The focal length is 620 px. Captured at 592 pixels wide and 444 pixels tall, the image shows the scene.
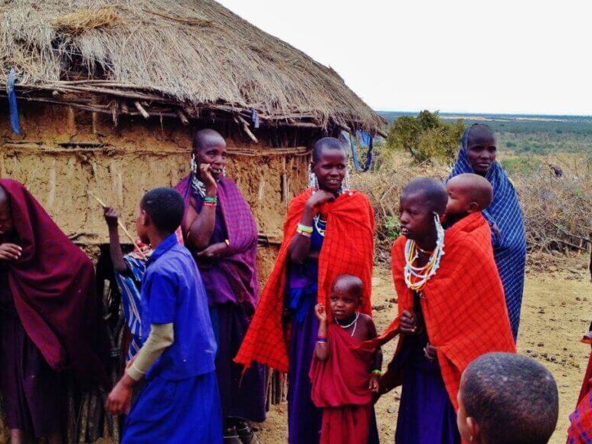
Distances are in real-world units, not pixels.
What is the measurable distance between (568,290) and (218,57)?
21.7ft

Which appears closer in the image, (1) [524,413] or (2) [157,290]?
(1) [524,413]

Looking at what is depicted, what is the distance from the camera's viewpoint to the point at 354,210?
147 inches

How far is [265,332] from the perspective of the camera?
3.92 metres

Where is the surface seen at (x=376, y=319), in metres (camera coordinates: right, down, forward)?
(0.99, 1.20, 7.60)

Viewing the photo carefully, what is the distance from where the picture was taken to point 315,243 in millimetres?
3788

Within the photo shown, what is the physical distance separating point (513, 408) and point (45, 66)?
3657mm

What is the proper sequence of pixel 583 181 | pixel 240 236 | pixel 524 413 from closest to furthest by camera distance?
pixel 524 413 → pixel 240 236 → pixel 583 181

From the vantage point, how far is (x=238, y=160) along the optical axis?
4.94m

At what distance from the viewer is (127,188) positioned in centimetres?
455

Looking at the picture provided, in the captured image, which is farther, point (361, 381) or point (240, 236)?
point (240, 236)

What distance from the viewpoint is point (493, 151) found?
12.7ft

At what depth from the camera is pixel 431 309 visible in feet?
9.69

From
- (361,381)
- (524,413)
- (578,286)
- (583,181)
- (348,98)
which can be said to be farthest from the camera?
(583,181)

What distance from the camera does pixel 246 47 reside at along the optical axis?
17.8 feet

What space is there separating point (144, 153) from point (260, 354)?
1.73m

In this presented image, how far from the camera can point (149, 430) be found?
3000mm

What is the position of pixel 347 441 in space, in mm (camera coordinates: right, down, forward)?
(291, 1245, 3506)

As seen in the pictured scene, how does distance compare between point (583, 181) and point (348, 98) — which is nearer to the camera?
point (348, 98)

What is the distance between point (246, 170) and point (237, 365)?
62.8 inches

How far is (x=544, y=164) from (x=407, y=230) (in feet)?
34.9

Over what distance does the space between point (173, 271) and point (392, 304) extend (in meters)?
5.77

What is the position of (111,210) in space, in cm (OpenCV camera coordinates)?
(-101, -6, 340)
